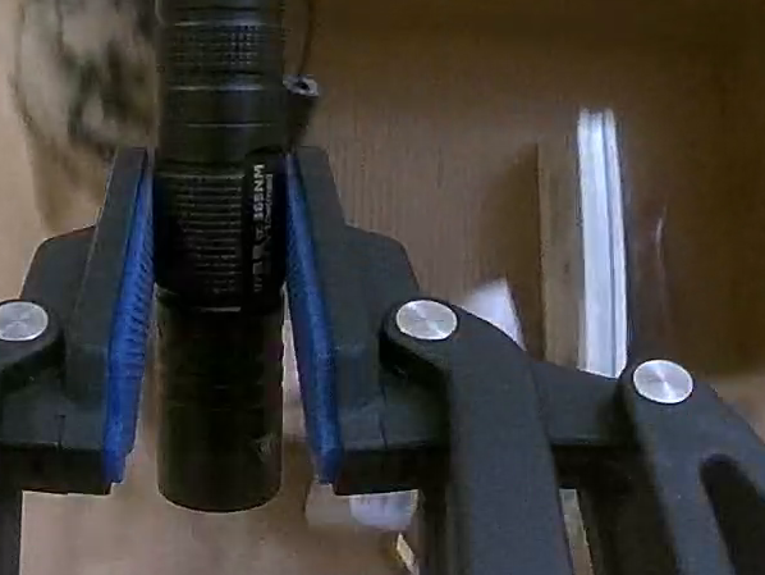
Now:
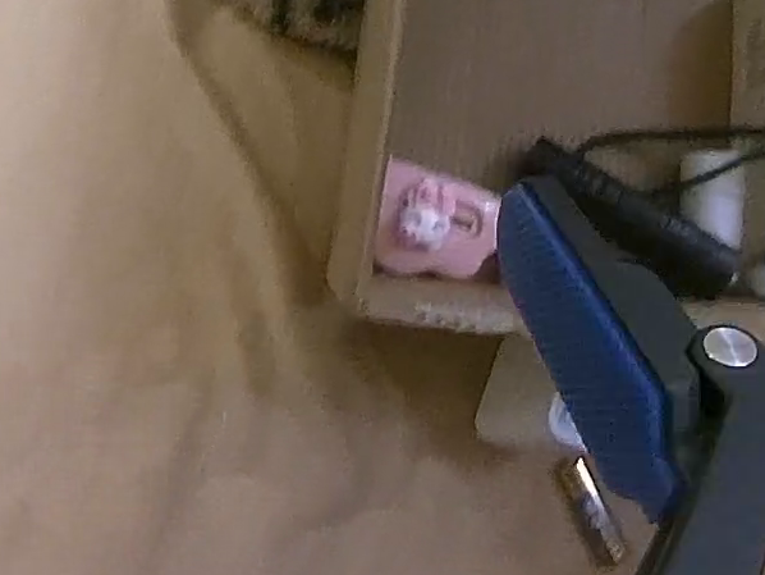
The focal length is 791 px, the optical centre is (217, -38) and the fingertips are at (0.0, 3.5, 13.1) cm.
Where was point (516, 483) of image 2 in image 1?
[345, 559]
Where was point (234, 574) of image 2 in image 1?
out of view
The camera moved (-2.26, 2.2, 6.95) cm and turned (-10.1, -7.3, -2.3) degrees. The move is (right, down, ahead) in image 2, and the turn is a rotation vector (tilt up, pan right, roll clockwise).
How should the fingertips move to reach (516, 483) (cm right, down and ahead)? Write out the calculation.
Match in image 1: (345, 559)
Lens distortion: too large to triangulate
Depth by eye ≈ 20.2 cm
Right of the camera ≈ 9.7 cm
Down from the camera ≈ 16.8 cm
From the fingertips = (right, down, depth) − fingertips = (9.7, 16.8, 20.2) − (0.0, 3.5, 13.1) = (9.7, 13.3, 7.1) cm
Would the fingertips close on that exact spot? no
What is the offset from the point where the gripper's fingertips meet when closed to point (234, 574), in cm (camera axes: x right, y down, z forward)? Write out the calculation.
Match in image 1: out of view, so can't triangulate
Depth by eye ≈ 19.0 cm
Right of the camera ≈ 0.5 cm
Down from the camera ≈ 18.8 cm
From the fingertips = (right, down, depth) − fingertips = (0.5, 18.8, 19.0) − (0.0, 3.5, 13.1) = (0.5, 15.3, 5.9) cm
Would the fingertips close on that exact spot? no
